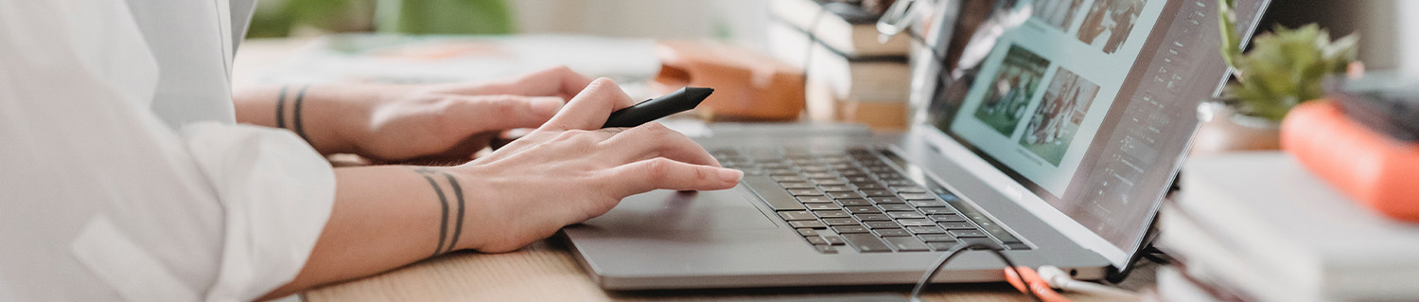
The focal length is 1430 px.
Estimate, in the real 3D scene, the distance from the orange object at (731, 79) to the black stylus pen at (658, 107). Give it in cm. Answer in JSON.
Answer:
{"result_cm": 28.5}
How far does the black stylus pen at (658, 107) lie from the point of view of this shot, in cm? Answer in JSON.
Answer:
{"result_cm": 92.2}
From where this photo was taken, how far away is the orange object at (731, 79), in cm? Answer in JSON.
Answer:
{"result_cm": 120.1}
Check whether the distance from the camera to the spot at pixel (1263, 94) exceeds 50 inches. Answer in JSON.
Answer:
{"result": false}
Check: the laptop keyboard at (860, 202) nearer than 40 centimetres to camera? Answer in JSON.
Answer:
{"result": false}
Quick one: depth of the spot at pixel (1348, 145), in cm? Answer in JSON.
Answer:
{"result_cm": 61.3}
